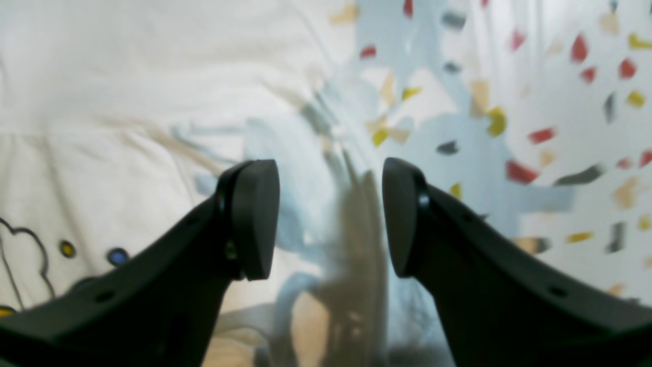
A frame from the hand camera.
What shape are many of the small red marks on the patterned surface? Many of them are irregular, angular chips with pointed corners.
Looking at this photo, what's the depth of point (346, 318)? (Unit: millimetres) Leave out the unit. 141
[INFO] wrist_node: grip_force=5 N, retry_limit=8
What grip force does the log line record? 5 N
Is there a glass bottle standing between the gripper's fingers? No, there is no bottle between the fingers.
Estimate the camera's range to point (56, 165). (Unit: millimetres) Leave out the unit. 143
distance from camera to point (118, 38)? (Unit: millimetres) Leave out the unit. 128
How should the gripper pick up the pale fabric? It should pinch a raised fold gently and lift slowly so the fabric doesn't snag or slip.
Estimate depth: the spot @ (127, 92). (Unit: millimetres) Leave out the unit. 132
